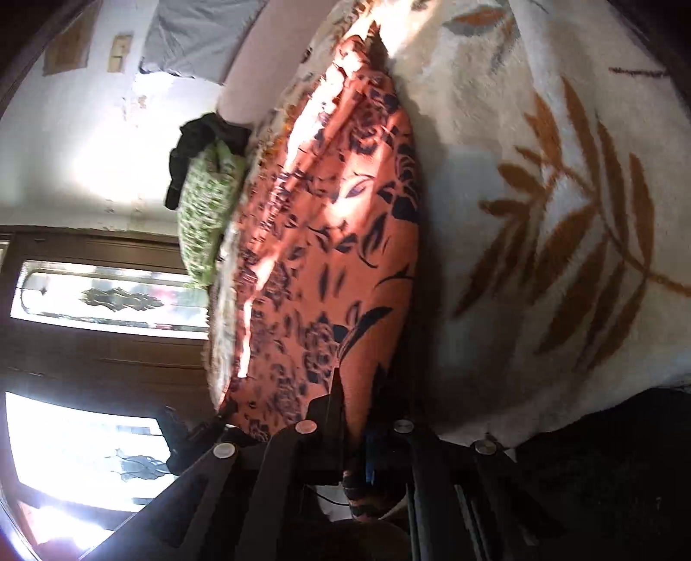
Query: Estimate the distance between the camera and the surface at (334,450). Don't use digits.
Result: eight centimetres
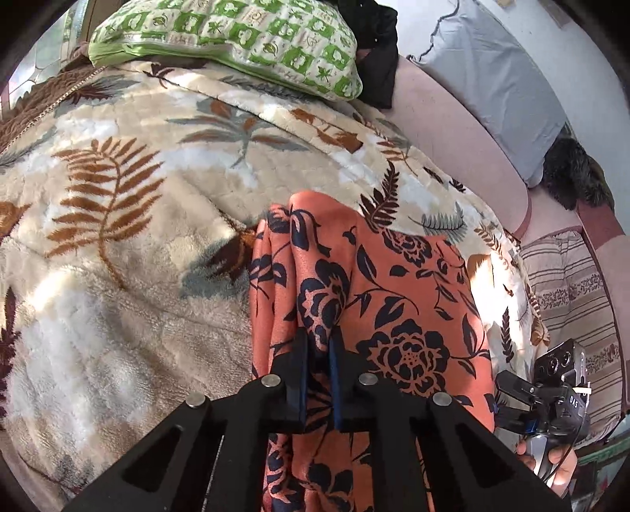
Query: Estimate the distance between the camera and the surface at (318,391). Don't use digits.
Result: eleven centimetres
